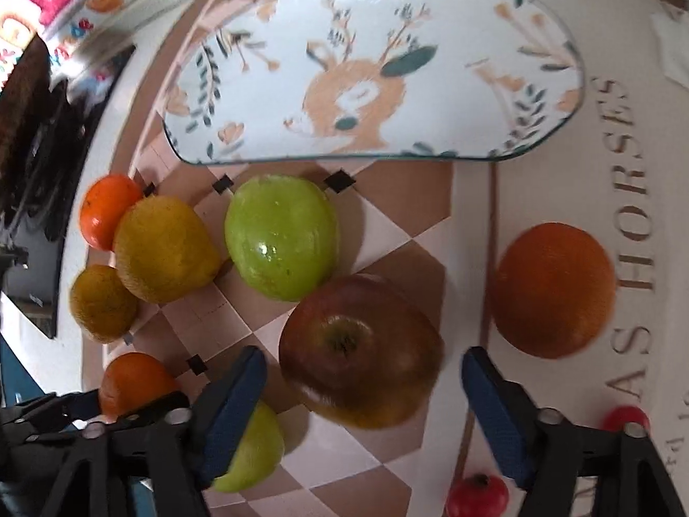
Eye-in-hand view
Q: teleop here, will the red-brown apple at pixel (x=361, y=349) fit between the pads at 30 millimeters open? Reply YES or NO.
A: NO.
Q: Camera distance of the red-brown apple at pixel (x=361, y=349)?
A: 10.2 centimeters.
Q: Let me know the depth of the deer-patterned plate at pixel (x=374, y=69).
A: 17.3 centimeters.
